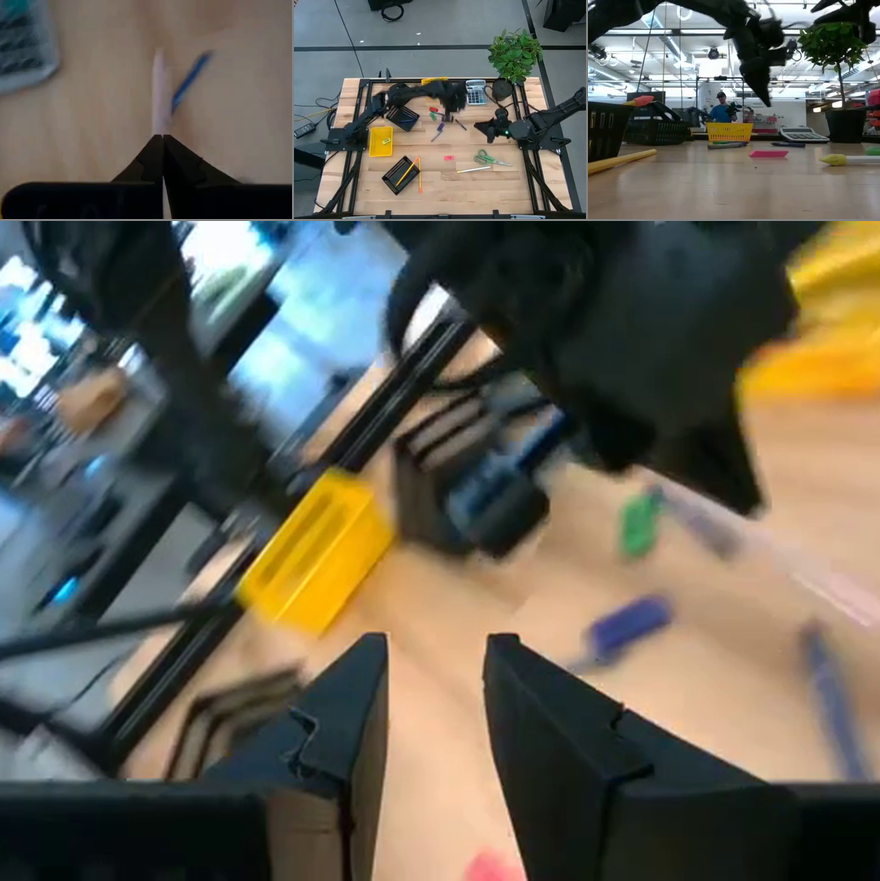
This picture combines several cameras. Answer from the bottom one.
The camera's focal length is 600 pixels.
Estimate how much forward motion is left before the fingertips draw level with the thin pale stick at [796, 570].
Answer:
207 mm
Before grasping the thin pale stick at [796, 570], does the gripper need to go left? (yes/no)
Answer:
no
